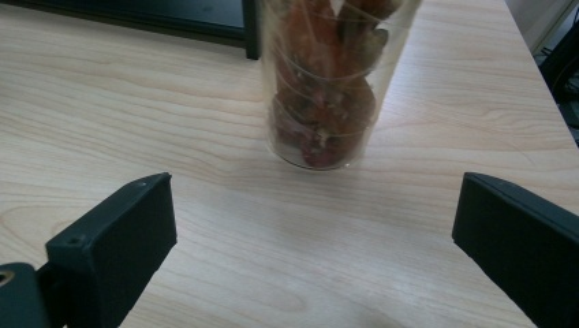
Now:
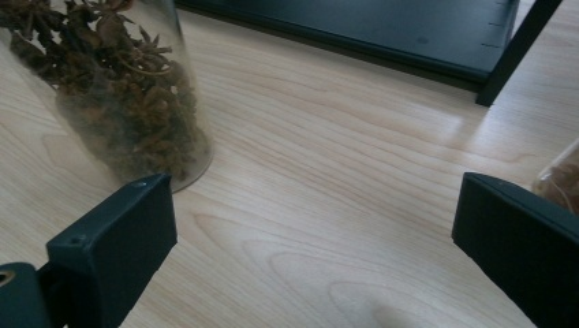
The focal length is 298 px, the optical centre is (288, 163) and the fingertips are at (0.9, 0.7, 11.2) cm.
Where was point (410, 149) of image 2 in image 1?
[173, 103]
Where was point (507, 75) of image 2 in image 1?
[254, 30]
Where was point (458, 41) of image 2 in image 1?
[235, 7]
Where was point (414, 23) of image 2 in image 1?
out of view
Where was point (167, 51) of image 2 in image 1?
out of view
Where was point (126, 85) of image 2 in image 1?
out of view
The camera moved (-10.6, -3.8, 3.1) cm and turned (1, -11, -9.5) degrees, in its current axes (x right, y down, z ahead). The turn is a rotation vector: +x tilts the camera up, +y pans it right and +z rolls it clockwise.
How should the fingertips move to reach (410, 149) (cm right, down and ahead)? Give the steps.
Same point in image 1: (173, 103)
Lens distortion: small
With the camera's turn undone = (173, 103) rotated by (-1, 11, 9.5) degrees = (245, 99)
Shift in x = 245 - 410 = -165 px
Pixels from centre = 245 - 288 = -43 px
Depth = (focal length * move right - pixels from centre * move ahead) / shift = (298 * (-10.6) - (-43) * 3.1) / (-165) = (-3158.8 - (-133.3)) / (-165) = -3025.5 / (-165) = 18.3 cm
Right of the camera = (x - centre x) * depth / focal length = (410 - 288) * 18.3 / 298 = 7.5 cm
Down from the camera = (y - centre y) * depth / focal length = (149 - 163) * 18.3 / 298 = -0.9 cm
From the fingertips = (right, down, depth) - fingertips = (7.5, -0.9, 18.3) - (0.9, 0.7, 11.2) = (6.6, -1.6, 7.1) cm
Between the fingers? no
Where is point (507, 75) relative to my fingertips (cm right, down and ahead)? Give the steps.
Same point in image 1: (254, 30)
Lens distortion: small
With the camera's turn undone = (254, 30) rotated by (-1, 11, 9.5) degrees = (333, 37)
Shift in x = 333 - 507 = -174 px
Pixels from centre = 333 - 288 = 45 px
Depth = (focal length * move right - pixels from centre * move ahead) / shift = (298 * (-10.6) - 45 * 3.1) / (-174) = (-3158.8 - 139.5) / (-174) = -3298.3 / (-174) = 19.0 cm
Right of the camera ~ 14.1 cm
Down from the camera ~ -5.7 cm
From the fingertips = (right, down, depth) - fingertips = (14.1, -5.7, 19.0) - (0.9, 0.7, 11.2) = (13.2, -6.4, 7.8) cm
Between the fingers? no
